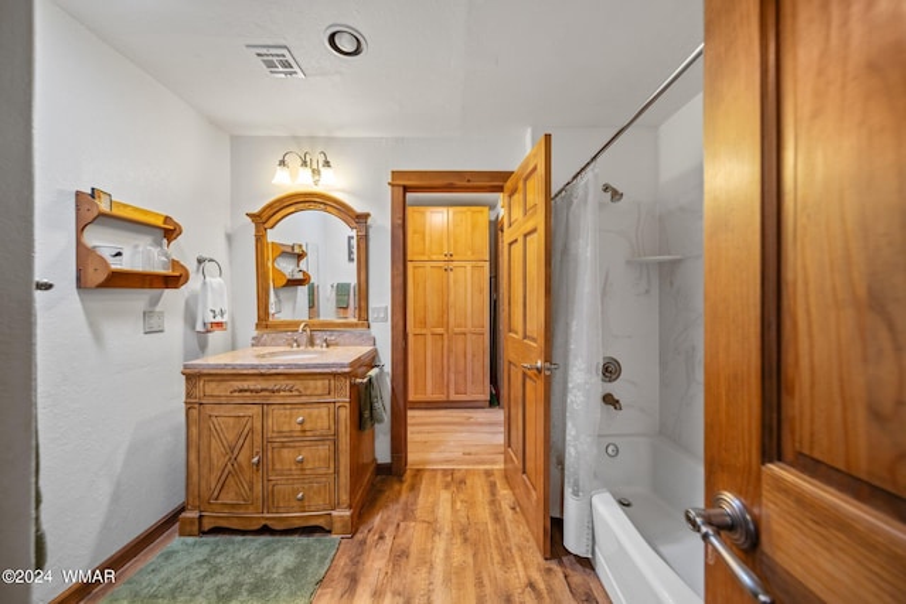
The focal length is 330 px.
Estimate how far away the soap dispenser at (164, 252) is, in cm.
176.7
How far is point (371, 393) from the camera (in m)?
2.041
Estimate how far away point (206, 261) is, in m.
2.131
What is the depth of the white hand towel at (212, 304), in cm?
205.3
